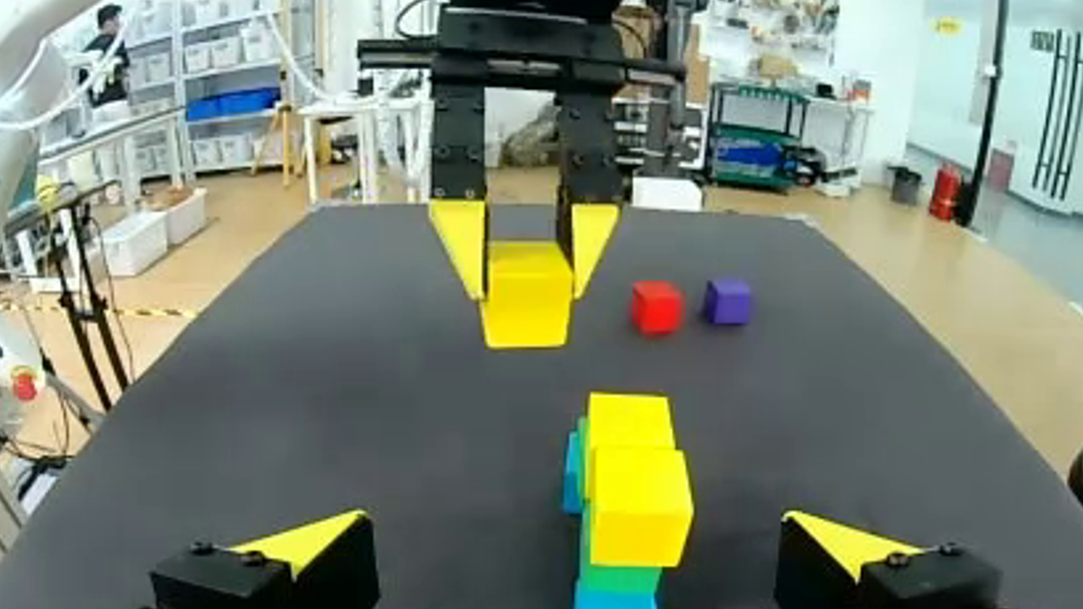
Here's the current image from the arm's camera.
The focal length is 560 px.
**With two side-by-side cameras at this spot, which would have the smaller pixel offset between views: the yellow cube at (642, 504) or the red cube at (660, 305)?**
The red cube.

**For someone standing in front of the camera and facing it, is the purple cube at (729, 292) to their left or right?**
Left.

